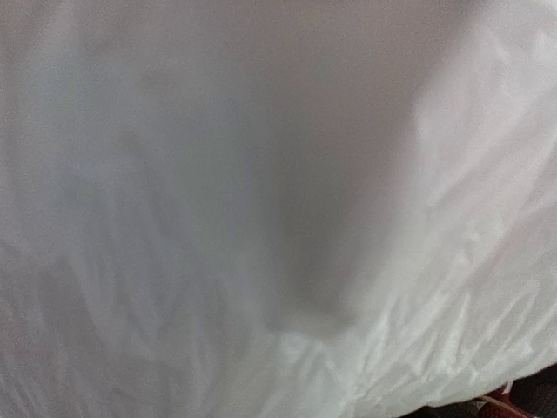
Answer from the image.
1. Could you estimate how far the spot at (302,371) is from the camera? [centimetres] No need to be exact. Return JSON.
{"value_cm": 9}
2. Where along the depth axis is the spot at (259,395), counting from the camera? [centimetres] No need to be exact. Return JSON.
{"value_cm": 9}
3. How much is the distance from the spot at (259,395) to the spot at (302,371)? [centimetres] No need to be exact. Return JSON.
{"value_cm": 2}
